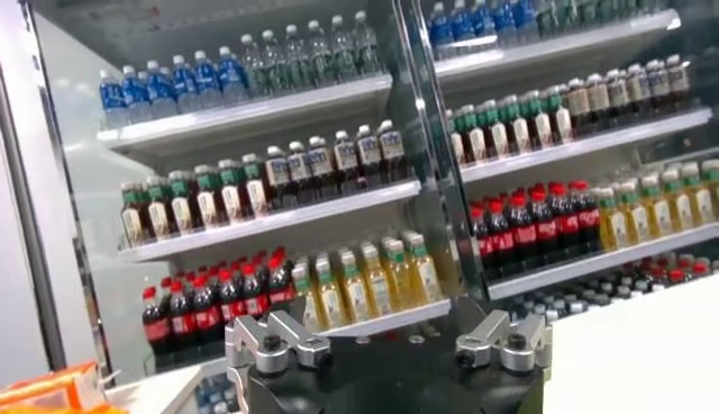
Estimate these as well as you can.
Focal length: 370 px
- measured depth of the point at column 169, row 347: 103.9 cm
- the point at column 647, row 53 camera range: 139.7 cm
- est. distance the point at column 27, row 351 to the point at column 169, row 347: 110.4 cm
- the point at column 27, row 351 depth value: 160.4 cm
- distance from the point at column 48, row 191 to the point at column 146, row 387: 136.9 cm
